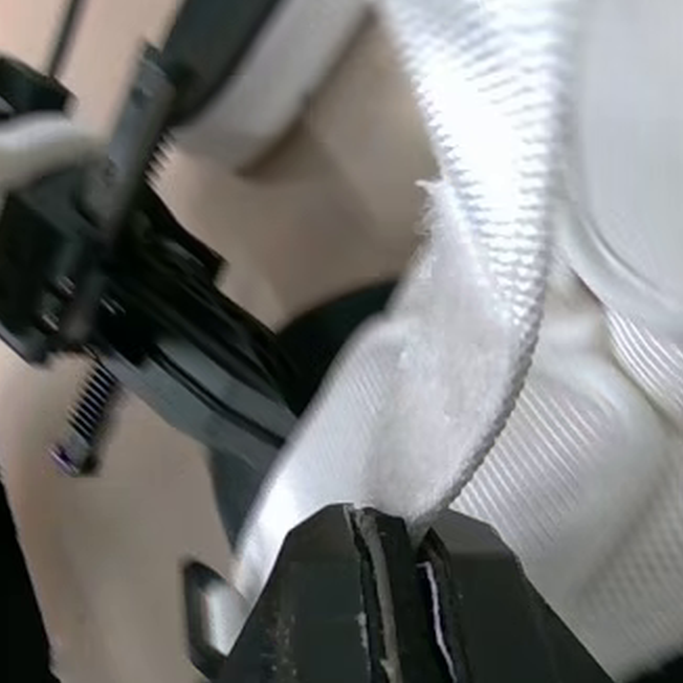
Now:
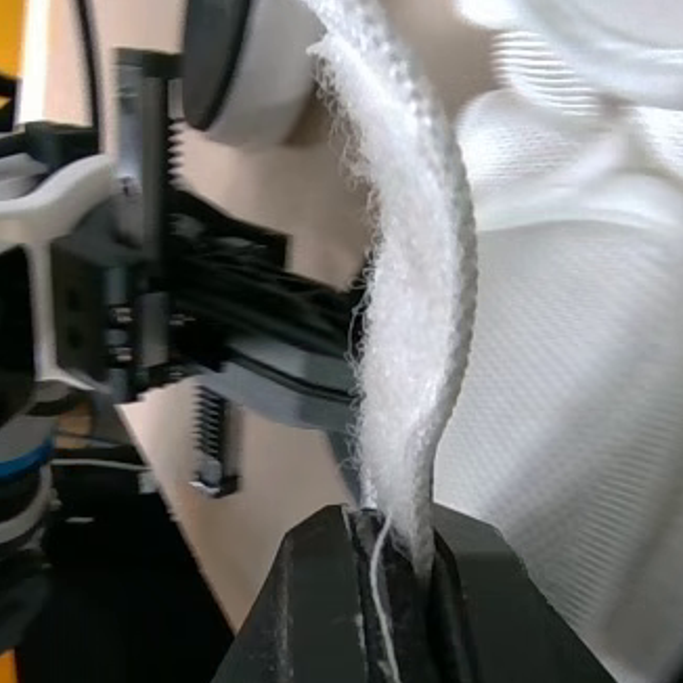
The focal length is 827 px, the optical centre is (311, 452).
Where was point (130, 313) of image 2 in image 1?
[72, 286]
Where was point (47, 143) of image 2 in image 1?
[20, 85]
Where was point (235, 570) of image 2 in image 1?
[57, 548]
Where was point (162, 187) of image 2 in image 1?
[139, 181]
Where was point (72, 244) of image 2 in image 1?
[36, 201]
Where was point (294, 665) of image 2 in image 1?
on the gripper
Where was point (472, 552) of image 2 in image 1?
on the gripper
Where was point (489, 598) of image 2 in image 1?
on the gripper
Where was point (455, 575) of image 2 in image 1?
on the gripper
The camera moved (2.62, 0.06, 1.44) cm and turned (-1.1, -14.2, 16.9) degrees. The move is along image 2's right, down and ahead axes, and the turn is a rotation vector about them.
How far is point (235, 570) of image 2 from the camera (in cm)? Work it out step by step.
Match in image 1: (57, 548)
Lens distortion: small
With the camera's turn undone = (57, 548) rotated by (1.1, 14.2, -16.9) degrees = (301, 566)
Parallax in x = 301 - 235 = 66 px
Pixels from centre = 301 - 311 = -10 px
Depth = (focal length · move right - pixels from centre · move ahead) / parallax = (827 · 2.62 - (-10) · 1.44) / 66 = (2166.74 - (-14.4)) / 66 = 2181.14 / 66 = 33.0 cm
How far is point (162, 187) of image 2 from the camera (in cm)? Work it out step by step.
Match in image 1: (139, 181)
Lens distortion: small
With the camera's turn undone = (139, 181) rotated by (1.1, 14.2, -16.9) degrees = (272, 203)
Parallax in x = 272 - 162 = 110 px
Pixels from centre = 272 - 311 = -39 px
Depth = (focal length · move right - pixels from centre · move ahead) / parallax = (827 · 2.62 - (-39) · 1.44) / 110 = (2166.74 - (-56.16)) / 110 = 2222.9 / 110 = 20.2 cm
